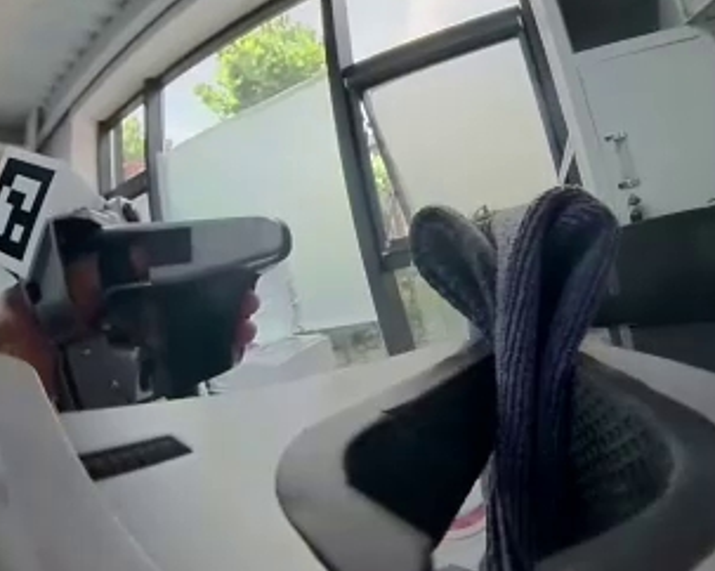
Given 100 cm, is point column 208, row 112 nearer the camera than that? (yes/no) No.
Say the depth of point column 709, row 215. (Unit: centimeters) ~36.8 cm.
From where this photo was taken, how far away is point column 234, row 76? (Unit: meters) ~2.085 m.
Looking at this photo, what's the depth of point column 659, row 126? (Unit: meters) ~0.442 m.
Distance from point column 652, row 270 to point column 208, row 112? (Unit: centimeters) ~255.5 cm.
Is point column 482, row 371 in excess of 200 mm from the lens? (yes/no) No.
